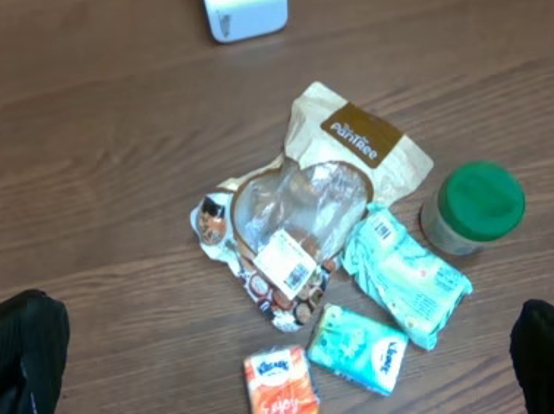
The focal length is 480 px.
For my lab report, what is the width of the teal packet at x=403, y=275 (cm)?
Somewhere near 6.7 cm.

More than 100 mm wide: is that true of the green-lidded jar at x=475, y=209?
No

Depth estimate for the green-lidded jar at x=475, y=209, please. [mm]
It's roughly 391 mm from the lens.

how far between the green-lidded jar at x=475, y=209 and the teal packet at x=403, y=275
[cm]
My estimate is 8.9 cm.

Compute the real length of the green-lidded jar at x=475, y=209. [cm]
I make the green-lidded jar at x=475, y=209 about 9.1 cm.

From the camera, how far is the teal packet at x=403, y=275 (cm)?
The depth is 42.7 cm.

